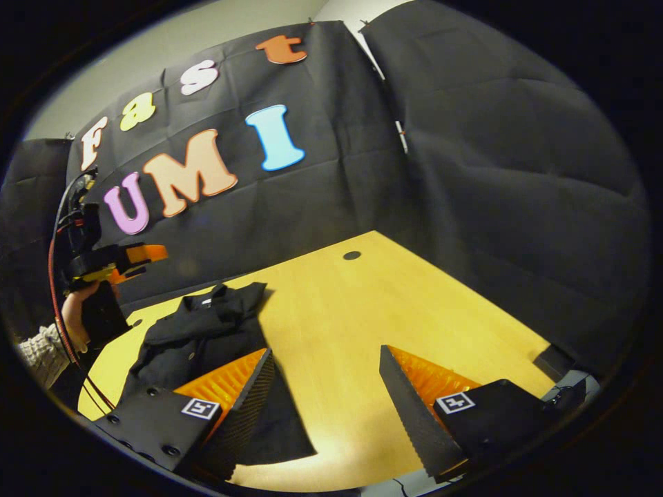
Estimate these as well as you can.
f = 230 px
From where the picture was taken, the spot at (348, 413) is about 194 millimetres away.
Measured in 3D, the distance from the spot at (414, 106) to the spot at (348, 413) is 1038 millimetres.
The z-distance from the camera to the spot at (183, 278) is 834 millimetres.
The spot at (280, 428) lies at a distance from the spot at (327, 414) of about 63 millimetres.
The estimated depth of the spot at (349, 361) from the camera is 280 millimetres.
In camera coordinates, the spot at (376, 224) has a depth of 876 millimetres.
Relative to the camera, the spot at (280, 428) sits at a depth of 182 millimetres.
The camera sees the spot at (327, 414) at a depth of 198 millimetres.
